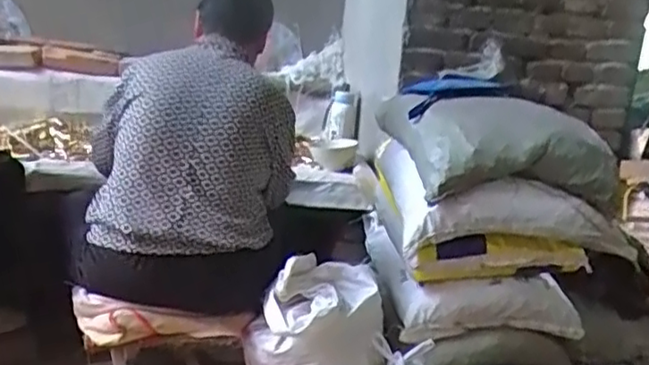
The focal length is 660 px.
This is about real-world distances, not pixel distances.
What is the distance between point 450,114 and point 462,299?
42.6 centimetres

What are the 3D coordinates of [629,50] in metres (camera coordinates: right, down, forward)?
(0.961, -0.415, 2.087)

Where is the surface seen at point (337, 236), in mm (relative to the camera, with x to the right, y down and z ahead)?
(39, 162, 1988)

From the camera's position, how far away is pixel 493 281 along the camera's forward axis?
1.539 metres

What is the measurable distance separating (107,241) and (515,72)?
1.316 meters

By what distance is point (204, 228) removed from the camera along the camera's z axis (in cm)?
133.1

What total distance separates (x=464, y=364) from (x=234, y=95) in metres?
0.786

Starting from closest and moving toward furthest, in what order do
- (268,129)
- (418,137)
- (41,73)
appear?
(268,129)
(418,137)
(41,73)

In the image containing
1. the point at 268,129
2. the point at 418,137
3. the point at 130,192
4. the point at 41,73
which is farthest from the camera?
the point at 41,73

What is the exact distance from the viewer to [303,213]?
6.206 ft

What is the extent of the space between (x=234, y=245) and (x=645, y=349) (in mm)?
1144

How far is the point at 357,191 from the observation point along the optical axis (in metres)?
1.975

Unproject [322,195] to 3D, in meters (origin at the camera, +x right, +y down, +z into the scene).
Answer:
(-0.006, 0.037, 1.904)

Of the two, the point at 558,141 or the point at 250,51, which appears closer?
the point at 558,141

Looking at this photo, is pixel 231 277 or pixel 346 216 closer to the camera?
pixel 231 277

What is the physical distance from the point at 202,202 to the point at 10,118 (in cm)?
120.2

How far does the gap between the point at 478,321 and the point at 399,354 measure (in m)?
0.206

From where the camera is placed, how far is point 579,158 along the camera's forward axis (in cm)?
147.9

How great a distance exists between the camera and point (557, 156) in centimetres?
147.9

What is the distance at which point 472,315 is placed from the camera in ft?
5.013

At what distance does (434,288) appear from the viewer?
1.543m

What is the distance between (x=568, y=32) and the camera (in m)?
2.004

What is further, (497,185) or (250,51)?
(250,51)
